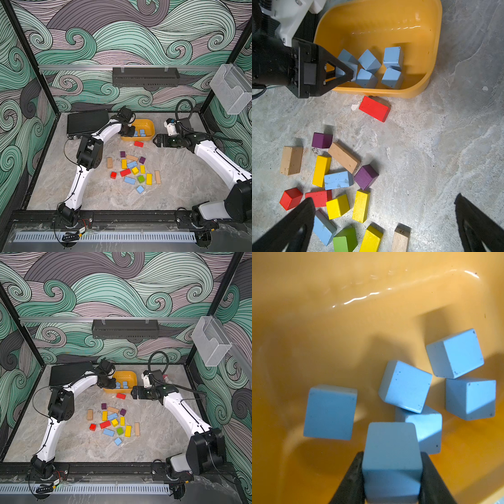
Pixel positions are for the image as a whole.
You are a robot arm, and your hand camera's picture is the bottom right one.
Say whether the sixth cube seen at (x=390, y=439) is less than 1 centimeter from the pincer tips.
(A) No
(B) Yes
(A)
